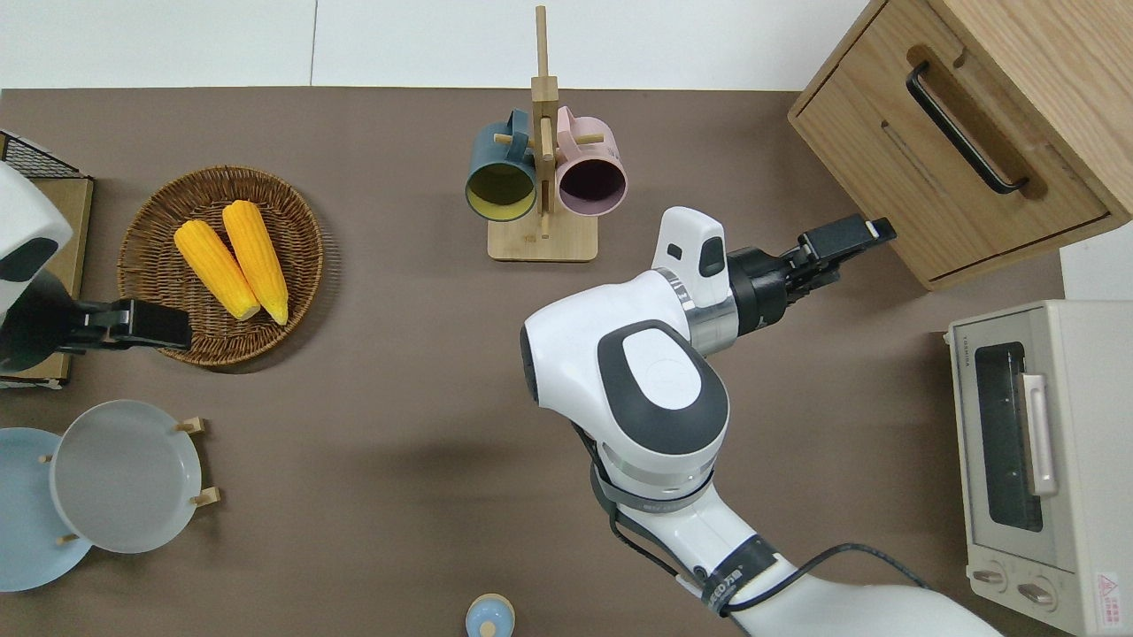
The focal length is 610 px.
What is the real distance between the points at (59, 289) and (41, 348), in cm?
4.1
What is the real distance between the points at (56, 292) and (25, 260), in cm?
6.4
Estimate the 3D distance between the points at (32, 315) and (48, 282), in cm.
2.8
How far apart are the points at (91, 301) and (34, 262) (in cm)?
10.4
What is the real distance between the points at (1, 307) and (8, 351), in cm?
4.6
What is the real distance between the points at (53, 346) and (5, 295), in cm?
6.8
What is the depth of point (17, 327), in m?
0.381
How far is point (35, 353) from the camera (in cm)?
40.4
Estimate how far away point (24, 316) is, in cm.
38.4
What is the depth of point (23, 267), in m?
0.357
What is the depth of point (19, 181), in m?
0.361
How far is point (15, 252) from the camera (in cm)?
34.6
